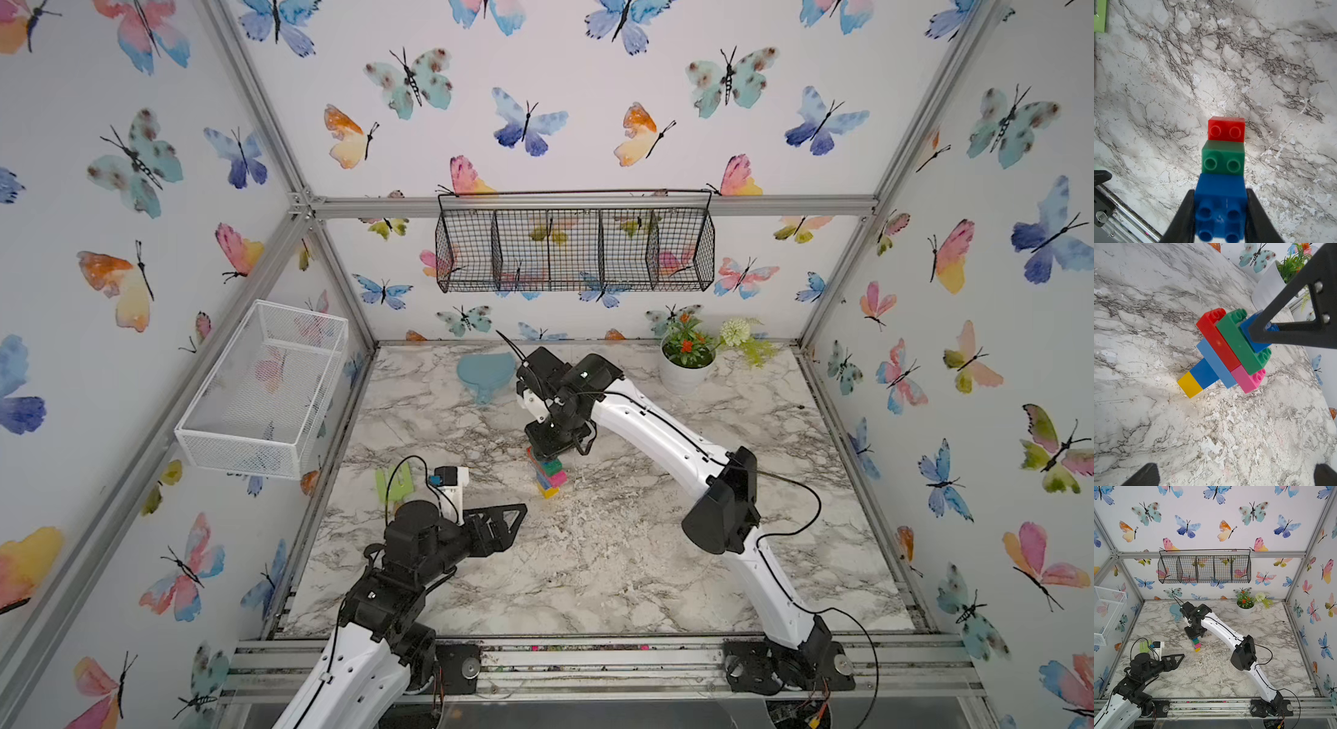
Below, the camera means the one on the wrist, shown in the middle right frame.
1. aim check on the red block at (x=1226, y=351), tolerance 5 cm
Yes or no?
Yes
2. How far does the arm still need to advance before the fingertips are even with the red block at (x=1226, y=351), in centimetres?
10.5
